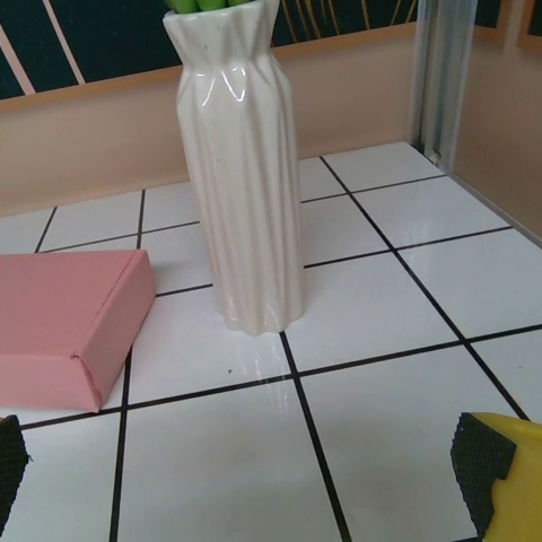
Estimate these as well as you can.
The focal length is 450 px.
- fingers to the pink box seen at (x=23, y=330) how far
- 0.204 m from the fingertips.
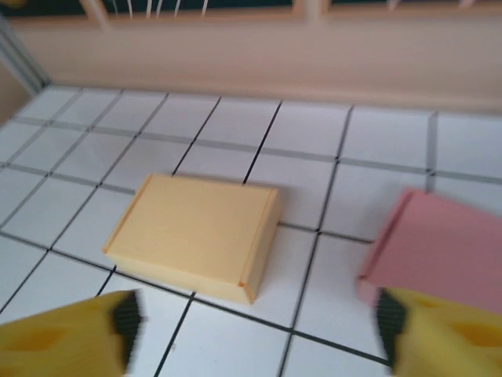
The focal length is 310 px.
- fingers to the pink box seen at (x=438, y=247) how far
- 0.206 m from the fingertips.
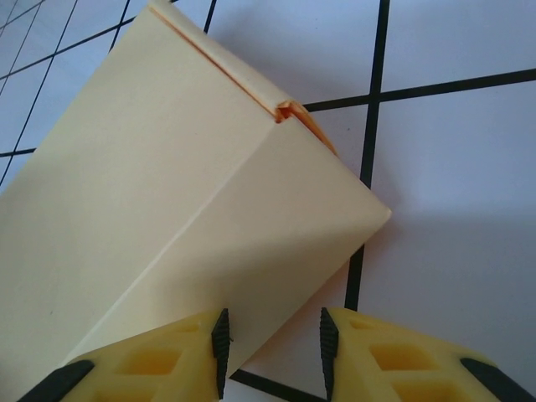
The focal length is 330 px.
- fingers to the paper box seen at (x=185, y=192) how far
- 0.045 m from the fingertips.
